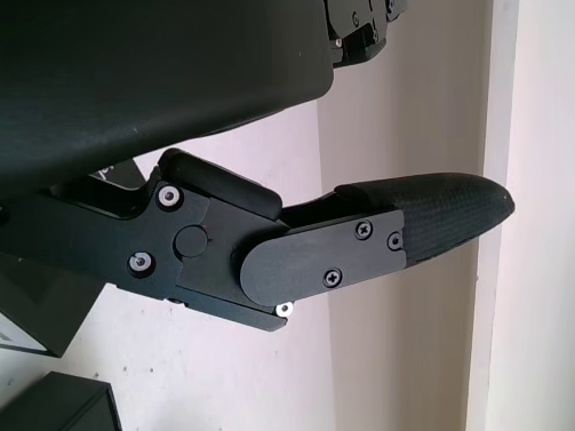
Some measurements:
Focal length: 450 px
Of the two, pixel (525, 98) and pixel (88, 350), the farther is pixel (525, 98).
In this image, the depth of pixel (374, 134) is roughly fifty-three centimetres.
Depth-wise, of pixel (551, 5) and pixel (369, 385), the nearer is pixel (551, 5).
